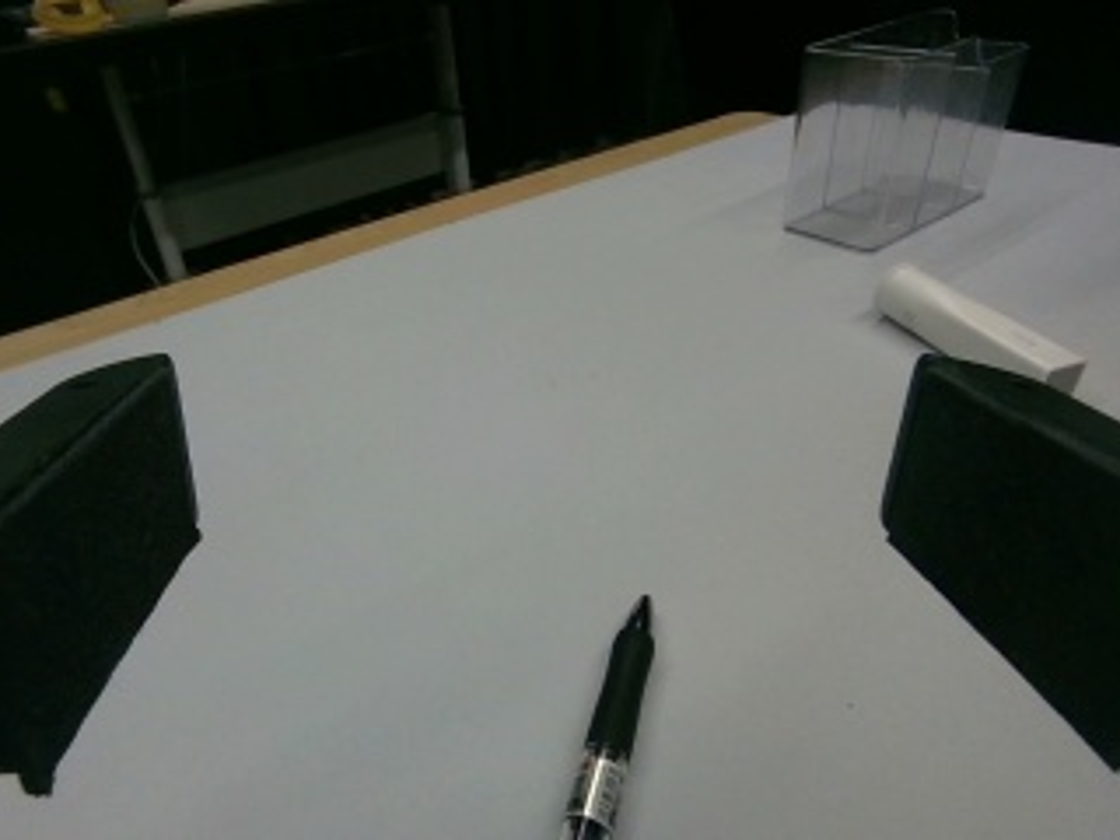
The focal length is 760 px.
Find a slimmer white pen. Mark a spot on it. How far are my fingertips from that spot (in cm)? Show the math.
Where the fingertips would meet: at (553, 434), depth ≈ 11.2 cm
Slimmer white pen: at (967, 330), depth ≈ 31.4 cm
Ahead = object depth - fingertip depth = 31.4 - 11.2 = 20.2 cm
Right of the fingertips ≈ 19.0 cm
Down from the fingertips ≈ -4.0 cm
Straight-line distance = sqrt(ahead^2 + right^2 + down^2) = sqrt(20.2^2 + 19.0^2 + (-4.0)^2) = 28.0 cm
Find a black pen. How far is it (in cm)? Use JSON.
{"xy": [617, 708], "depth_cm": 19.6}
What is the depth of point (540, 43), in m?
2.59
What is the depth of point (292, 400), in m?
0.35
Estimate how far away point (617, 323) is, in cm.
38.5
